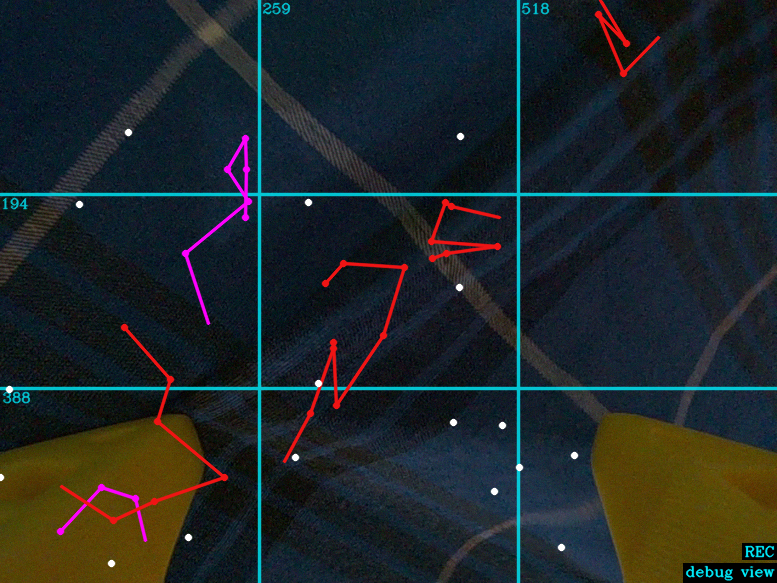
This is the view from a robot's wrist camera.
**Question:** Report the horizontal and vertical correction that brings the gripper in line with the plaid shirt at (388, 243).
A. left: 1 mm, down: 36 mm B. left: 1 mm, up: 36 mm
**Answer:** B. left: 1 mm, up: 36 mm

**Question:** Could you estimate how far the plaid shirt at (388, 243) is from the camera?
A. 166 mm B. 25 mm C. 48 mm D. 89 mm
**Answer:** D. 89 mm

